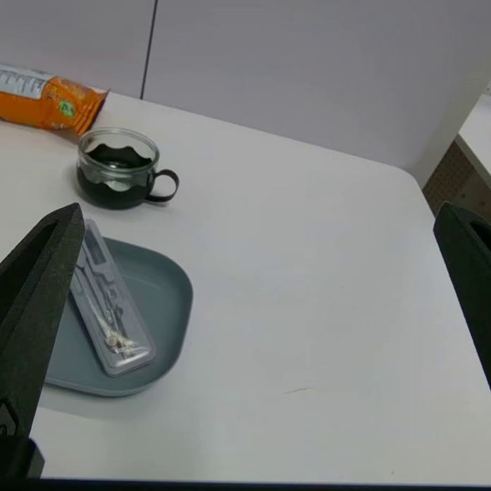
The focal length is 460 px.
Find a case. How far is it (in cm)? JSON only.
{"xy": [111, 313], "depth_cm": 32.1}
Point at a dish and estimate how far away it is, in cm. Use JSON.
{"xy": [168, 299], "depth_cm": 36.1}
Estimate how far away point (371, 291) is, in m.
0.44
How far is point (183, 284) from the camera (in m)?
0.36
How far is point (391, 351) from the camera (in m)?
0.39
